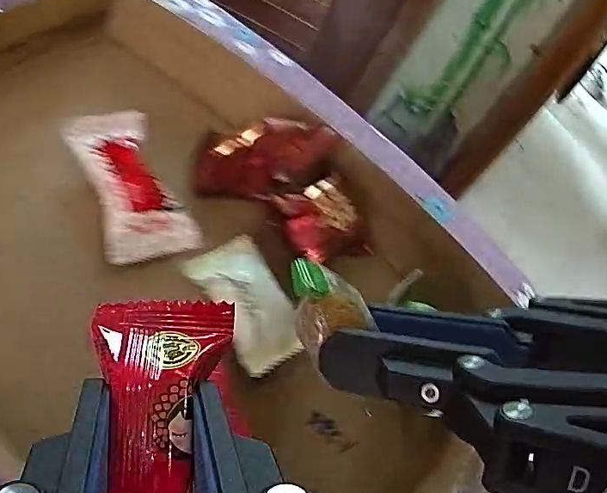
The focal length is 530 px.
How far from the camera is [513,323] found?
164mm

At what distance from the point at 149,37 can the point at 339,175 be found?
142 millimetres

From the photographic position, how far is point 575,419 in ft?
0.320

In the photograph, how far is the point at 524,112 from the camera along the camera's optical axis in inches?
35.10

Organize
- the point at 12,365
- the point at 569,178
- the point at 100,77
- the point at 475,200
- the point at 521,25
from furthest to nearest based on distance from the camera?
the point at 569,178 > the point at 475,200 > the point at 521,25 > the point at 100,77 > the point at 12,365

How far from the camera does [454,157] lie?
1.094 meters

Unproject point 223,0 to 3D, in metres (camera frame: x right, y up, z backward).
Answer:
(-0.131, 0.473, -0.935)

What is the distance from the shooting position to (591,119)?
3.177 m

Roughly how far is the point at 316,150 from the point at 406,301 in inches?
3.44

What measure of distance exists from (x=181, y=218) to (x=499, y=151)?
0.847 metres

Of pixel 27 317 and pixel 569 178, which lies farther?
pixel 569 178

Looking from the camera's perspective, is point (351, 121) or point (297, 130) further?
point (351, 121)

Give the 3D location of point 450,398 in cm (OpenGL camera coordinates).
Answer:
(3.9, -3.7, -12.7)

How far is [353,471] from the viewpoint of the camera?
20.9 cm

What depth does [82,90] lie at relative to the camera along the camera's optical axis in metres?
0.260

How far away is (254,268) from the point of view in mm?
212

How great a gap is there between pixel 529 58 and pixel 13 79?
93.9 centimetres

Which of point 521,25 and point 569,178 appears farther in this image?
point 569,178

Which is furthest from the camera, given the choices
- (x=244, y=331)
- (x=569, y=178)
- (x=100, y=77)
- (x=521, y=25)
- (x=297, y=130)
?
(x=569, y=178)

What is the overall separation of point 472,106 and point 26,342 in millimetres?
1015

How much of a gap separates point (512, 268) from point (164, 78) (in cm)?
26.2

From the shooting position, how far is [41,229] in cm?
20.5

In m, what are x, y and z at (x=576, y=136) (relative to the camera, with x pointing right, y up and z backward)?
(1.649, 0.619, -2.772)
